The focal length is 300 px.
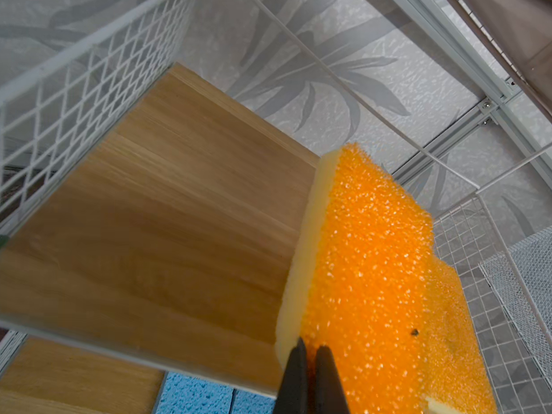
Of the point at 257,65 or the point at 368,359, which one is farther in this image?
the point at 257,65

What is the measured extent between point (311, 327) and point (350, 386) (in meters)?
0.021

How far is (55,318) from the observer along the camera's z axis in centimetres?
12.5

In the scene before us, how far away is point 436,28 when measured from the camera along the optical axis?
0.375 metres

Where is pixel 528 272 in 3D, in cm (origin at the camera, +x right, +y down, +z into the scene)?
(49.1, 12.0, 53.0)

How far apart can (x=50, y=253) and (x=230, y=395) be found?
28.8 centimetres

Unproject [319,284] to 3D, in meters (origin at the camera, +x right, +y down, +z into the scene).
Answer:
(0.016, 0.025, 0.103)

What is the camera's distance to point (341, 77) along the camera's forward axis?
456mm

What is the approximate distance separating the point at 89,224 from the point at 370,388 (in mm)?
134

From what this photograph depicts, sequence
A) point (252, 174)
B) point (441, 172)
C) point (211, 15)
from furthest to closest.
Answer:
point (441, 172)
point (211, 15)
point (252, 174)

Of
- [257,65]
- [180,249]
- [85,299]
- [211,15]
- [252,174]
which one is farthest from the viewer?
[257,65]

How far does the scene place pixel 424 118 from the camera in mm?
597

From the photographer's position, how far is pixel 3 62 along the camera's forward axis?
0.330 metres

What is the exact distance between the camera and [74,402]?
0.303 metres

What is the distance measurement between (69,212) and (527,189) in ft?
2.343

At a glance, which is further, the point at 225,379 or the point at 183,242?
the point at 183,242

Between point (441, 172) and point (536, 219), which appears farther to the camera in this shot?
point (441, 172)

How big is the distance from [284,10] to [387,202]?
0.309 m

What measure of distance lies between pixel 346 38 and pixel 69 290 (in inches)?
16.17

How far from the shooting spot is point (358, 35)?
15.76 inches

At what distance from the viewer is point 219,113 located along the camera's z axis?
0.780 feet

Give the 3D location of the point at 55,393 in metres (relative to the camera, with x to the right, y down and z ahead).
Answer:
(-0.192, 0.154, 0.300)

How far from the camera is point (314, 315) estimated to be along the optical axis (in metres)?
0.098
